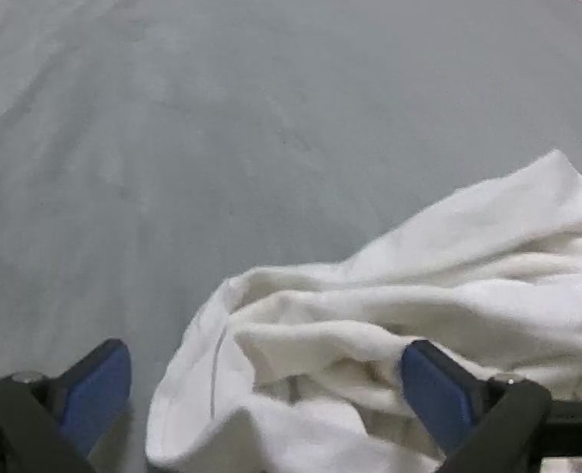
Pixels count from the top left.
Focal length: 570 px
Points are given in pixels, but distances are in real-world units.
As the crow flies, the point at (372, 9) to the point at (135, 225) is 318 millimeters.
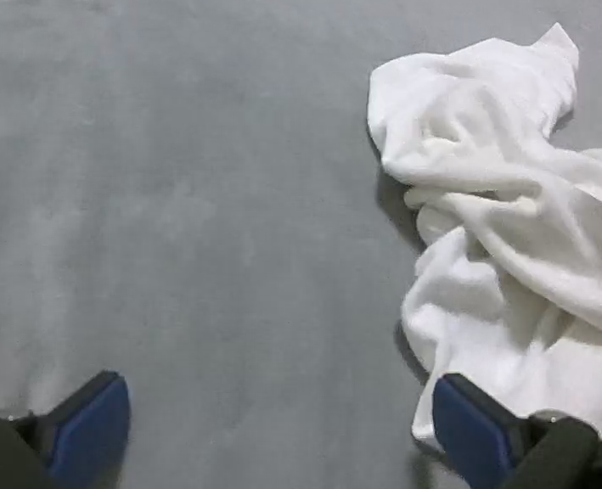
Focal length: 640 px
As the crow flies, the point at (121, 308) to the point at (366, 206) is 100 millimeters.
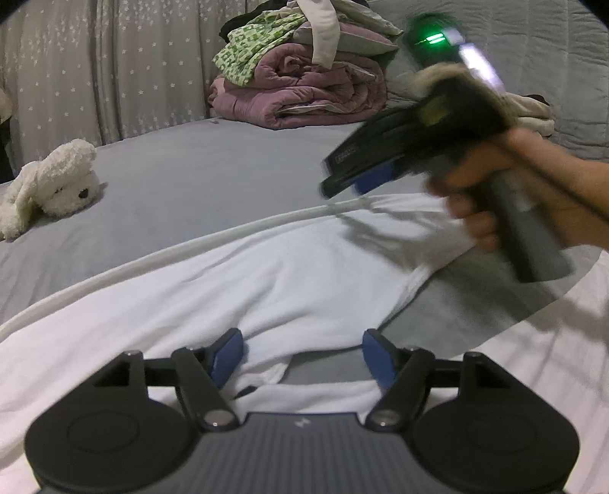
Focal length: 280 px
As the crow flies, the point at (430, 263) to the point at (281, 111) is 763 millimeters.
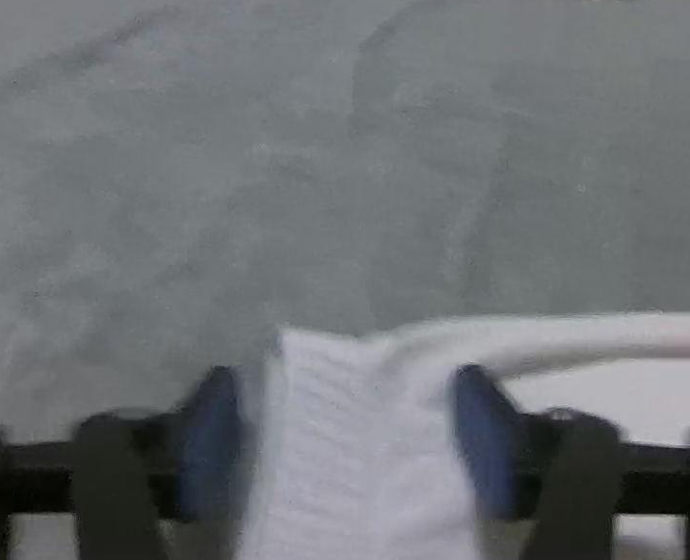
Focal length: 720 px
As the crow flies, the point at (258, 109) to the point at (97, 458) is 212 millimeters.
